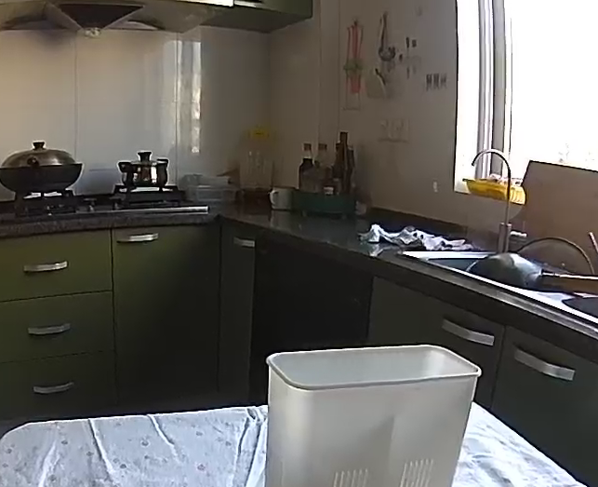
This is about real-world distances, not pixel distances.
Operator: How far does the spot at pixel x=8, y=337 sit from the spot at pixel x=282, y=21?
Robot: Approximately 1.75 m.
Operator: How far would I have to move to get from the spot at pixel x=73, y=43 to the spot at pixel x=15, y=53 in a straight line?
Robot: 0.25 m
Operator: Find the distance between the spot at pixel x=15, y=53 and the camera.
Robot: Depth: 2.11 m.
